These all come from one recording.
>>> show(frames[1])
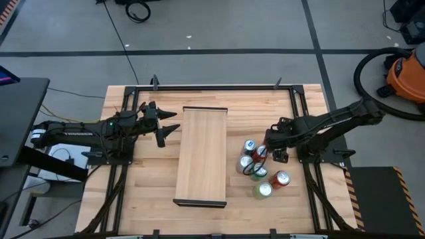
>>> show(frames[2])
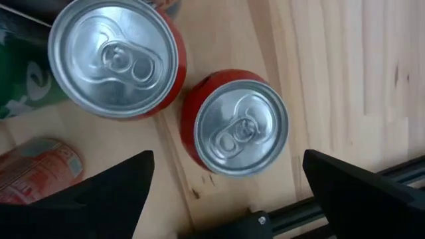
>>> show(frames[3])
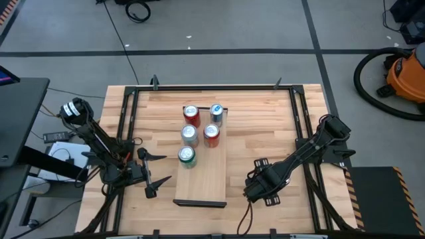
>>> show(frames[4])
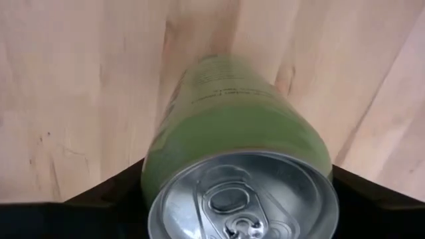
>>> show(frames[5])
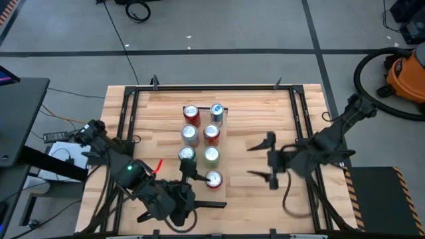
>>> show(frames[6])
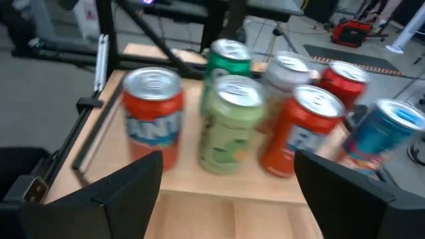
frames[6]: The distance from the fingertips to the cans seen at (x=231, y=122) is 11.5 centimetres.
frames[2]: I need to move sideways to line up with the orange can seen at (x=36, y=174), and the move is 13.5 centimetres left.
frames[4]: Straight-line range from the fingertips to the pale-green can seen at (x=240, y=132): 5.0 centimetres.
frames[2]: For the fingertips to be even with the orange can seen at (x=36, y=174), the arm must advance 3.2 centimetres.
